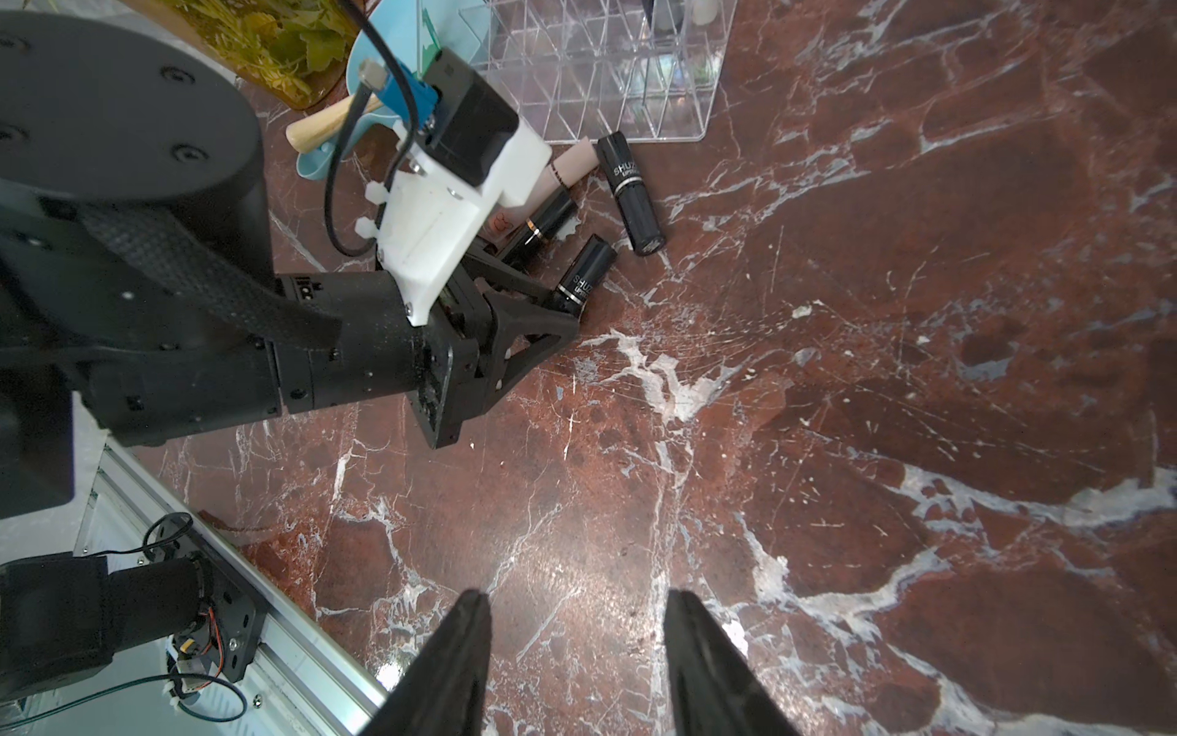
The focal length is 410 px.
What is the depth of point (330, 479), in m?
0.360
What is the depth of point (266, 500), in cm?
39.6
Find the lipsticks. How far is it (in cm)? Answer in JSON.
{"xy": [629, 192], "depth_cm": 25.1}
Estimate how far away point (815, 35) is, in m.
0.234
